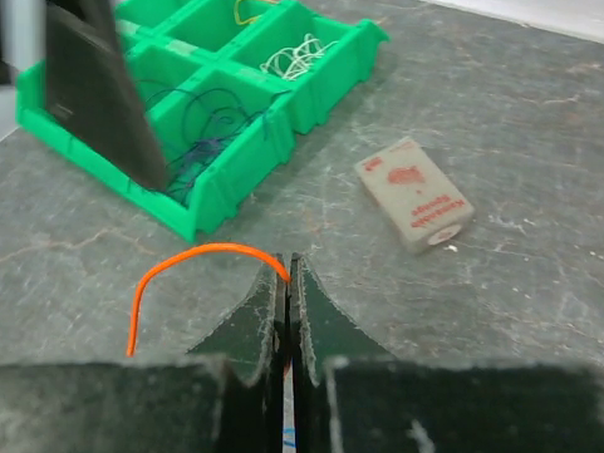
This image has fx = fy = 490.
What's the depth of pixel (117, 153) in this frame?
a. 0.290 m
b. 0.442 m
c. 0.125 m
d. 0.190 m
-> d
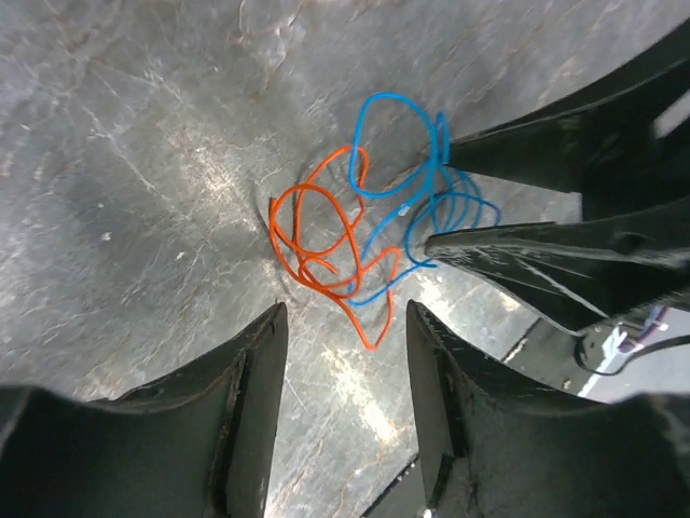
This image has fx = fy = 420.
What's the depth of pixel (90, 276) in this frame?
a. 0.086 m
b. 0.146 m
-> b
